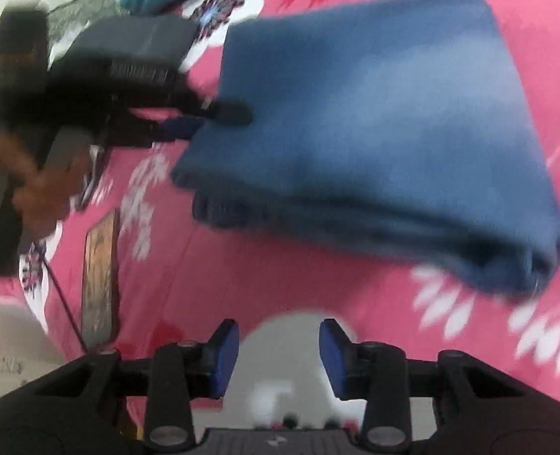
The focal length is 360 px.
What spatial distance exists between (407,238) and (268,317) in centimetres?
11.3

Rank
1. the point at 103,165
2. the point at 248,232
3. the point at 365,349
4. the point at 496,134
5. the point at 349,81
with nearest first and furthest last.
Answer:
the point at 365,349 < the point at 496,134 < the point at 349,81 < the point at 248,232 < the point at 103,165

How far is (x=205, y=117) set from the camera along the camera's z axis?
225mm

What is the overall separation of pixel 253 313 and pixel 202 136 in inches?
5.15

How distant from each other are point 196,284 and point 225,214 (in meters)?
0.069

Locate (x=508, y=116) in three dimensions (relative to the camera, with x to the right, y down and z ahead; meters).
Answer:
(0.137, -0.068, 0.187)

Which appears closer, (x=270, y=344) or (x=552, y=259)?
(x=552, y=259)

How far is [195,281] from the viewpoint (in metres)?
0.314

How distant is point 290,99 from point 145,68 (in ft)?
0.331

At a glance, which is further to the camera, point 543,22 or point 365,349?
point 543,22

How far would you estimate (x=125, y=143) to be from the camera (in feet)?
0.786

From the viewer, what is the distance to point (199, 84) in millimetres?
452

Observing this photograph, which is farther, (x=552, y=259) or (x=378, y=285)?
(x=378, y=285)

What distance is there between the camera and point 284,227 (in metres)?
0.268

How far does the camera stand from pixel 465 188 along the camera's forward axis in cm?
17.6

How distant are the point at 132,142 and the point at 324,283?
16.5 centimetres

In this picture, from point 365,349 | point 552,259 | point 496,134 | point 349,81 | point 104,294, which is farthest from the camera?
point 104,294

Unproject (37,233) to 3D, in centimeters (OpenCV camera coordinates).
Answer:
(-14.7, 0.2, 19.2)

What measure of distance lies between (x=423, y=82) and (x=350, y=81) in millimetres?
49

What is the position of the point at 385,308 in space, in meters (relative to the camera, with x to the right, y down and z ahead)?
(0.065, 0.049, 0.217)

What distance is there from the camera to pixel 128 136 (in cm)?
23.3

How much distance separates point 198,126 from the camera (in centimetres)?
24.9

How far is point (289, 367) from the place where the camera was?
23.4 centimetres
